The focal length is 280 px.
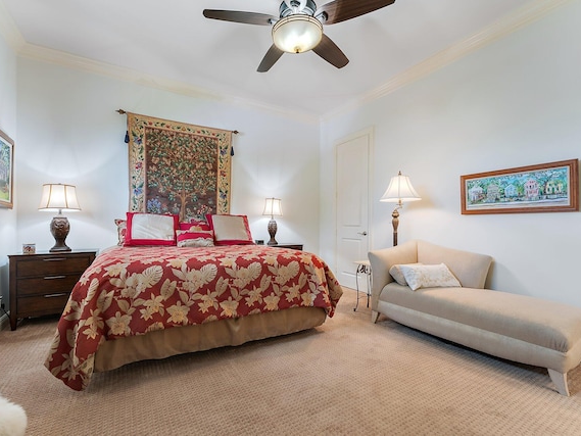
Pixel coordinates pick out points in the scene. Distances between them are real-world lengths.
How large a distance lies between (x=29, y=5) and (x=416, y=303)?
167 inches

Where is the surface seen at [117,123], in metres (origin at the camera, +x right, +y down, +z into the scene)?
(-2.13, -1.17, 3.43)

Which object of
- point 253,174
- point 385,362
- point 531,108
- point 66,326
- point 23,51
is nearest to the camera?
point 66,326

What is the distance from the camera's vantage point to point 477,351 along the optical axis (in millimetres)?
2316

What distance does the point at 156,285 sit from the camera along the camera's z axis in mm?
1856

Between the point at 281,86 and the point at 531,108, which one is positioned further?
the point at 281,86

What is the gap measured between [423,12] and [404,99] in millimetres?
1138

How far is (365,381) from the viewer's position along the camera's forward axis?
5.95 feet

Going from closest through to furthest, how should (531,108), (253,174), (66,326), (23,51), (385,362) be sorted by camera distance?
(66,326) < (385,362) < (531,108) < (23,51) < (253,174)

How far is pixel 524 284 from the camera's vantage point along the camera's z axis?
2.51 m

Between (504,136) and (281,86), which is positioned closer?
(504,136)

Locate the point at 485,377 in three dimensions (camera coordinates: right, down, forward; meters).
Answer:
(1.28, 1.05, 1.91)

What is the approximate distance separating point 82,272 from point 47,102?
1.95 m

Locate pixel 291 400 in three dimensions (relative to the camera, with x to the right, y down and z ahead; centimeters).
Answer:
(0, 103, 160)

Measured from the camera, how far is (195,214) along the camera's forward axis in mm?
3836

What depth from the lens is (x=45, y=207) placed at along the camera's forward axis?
2782mm

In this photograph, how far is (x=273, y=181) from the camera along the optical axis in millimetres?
4579

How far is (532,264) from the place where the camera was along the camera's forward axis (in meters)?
2.47

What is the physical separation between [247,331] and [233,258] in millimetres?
587

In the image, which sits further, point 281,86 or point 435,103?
point 281,86

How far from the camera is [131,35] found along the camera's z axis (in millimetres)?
2801

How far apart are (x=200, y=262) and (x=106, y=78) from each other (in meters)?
2.89

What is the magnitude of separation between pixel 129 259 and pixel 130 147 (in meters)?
2.11
